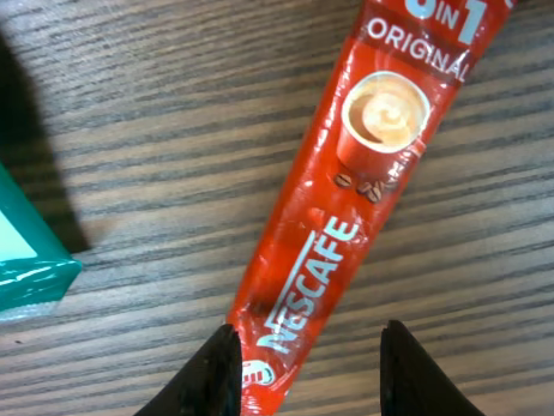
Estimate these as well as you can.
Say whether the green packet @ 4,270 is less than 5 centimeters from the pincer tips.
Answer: no
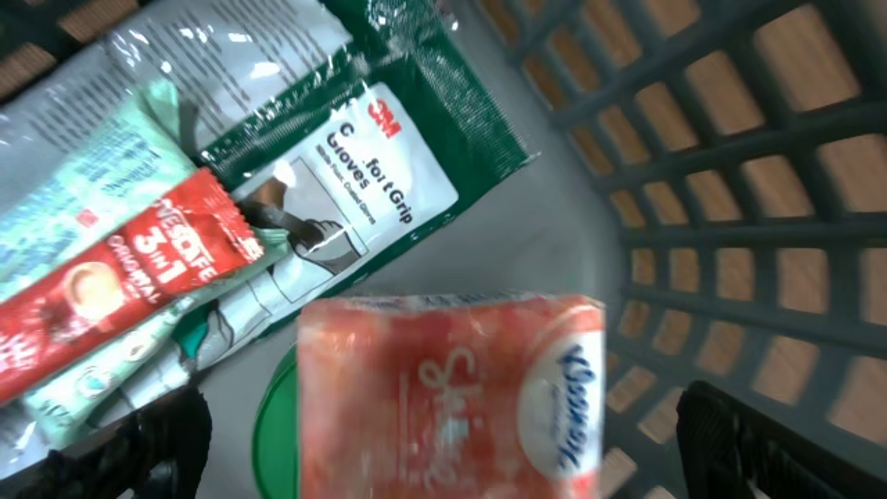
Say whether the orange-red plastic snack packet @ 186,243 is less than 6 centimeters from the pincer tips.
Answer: no
